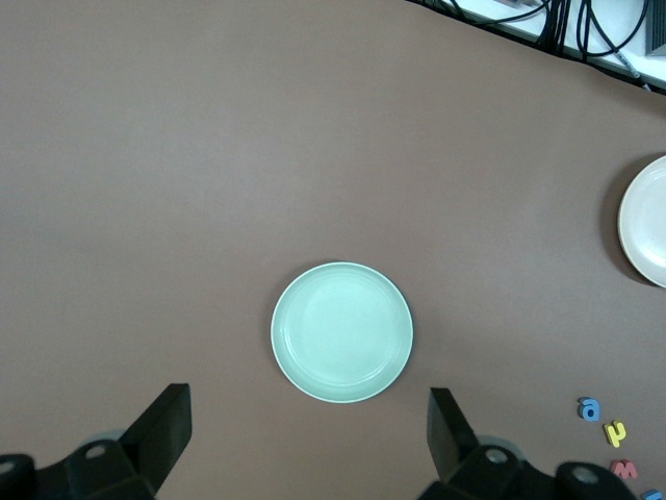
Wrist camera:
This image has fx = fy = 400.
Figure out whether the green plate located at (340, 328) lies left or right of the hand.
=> right
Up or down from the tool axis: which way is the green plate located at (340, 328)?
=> down
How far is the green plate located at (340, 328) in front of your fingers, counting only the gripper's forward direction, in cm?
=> 42.0
